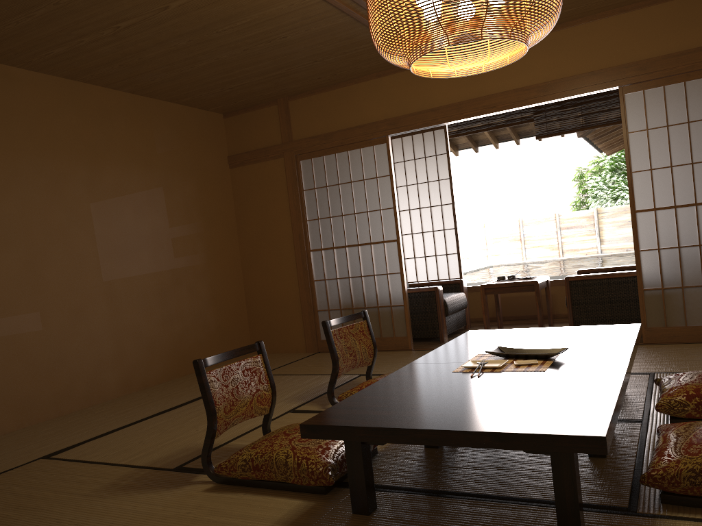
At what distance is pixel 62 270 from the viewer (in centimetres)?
448

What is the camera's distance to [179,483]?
8.85 feet

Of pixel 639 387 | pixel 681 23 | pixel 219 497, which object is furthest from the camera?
pixel 681 23

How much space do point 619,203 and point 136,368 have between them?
534 inches

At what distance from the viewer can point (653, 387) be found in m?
3.38

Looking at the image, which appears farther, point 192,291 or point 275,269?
point 275,269

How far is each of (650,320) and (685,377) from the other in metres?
4.45

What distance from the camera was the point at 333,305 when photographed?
9.69 meters

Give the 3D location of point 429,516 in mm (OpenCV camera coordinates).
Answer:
(269, 830, 2087)

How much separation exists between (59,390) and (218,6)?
9.40 feet

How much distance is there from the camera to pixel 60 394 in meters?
4.38

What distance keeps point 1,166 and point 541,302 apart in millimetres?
4421

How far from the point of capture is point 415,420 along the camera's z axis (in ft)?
6.58

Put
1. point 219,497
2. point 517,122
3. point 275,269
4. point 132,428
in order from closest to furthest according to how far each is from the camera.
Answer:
point 219,497 → point 132,428 → point 275,269 → point 517,122

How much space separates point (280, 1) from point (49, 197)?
221cm

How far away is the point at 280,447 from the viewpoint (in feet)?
8.28

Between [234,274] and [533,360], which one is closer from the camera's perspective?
[533,360]

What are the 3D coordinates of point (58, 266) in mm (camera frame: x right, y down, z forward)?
(-2143, -67, 4456)

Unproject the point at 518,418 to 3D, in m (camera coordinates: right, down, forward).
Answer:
(0.52, 0.45, 1.89)

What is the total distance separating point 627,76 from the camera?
4.47m

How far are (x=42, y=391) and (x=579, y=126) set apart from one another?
18.1 feet

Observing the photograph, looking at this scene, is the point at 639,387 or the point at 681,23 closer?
the point at 639,387

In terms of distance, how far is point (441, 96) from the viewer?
5.16 metres
